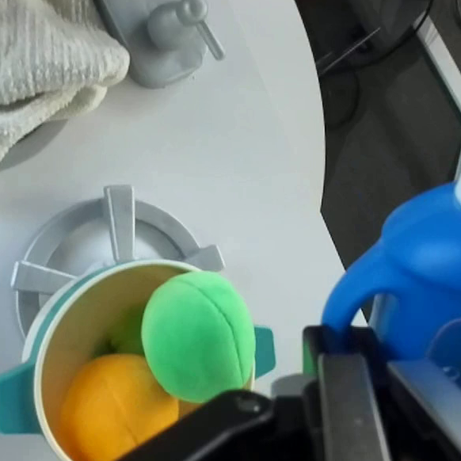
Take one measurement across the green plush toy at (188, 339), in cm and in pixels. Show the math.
Physical span ≈ 5.6 cm
Edge pixels: (145, 356), (249, 316)
Span in pixels = √((249 - 145)² + (356 - 316)²) = 111 px
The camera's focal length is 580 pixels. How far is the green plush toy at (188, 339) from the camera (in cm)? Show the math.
Depth = focal length × physical span / span in pixels = 580 × 5.6 / 111 = 29.3 cm
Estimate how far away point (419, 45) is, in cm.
210.8
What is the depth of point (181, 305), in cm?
28.1
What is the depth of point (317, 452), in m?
0.102
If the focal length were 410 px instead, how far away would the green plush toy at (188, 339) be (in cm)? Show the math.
Depth = focal length × physical span / span in pixels = 410 × 5.6 / 111 = 20.7 cm
